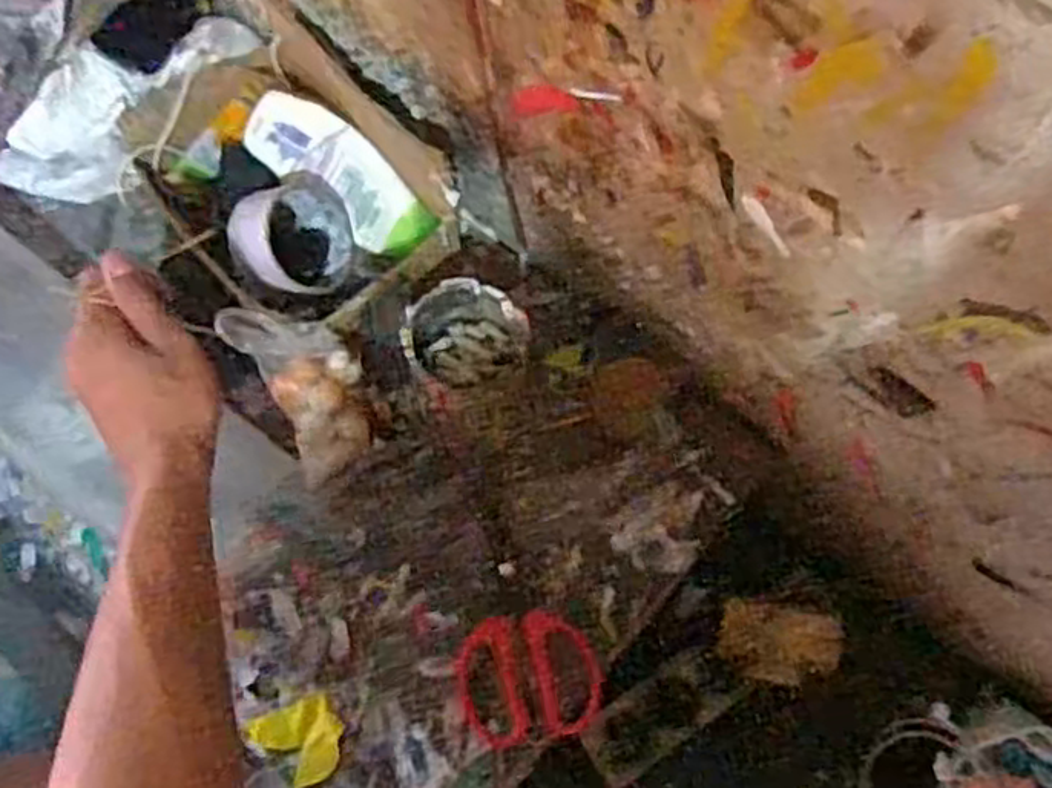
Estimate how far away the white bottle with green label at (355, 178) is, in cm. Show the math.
Endpoints: (258, 101), (422, 241)
True span ≈ 16.8 cm
Span in pixels = √((422 - 258)² + (241 - 101)²) = 216 px
Focal length ≈ 1040 px
Depth = focal length · true span / span in pixels = 1040 · 16.8 / 216 = 80.9 cm
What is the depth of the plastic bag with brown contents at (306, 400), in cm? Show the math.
Endpoints: (225, 307), (331, 478)
True span ≈ 14.2 cm
Span in pixels = √((331 - 225)² + (478 - 307)²) = 201 px
Depth = focal length · true span / span in pixels = 1040 · 14.2 / 201 = 73.5 cm
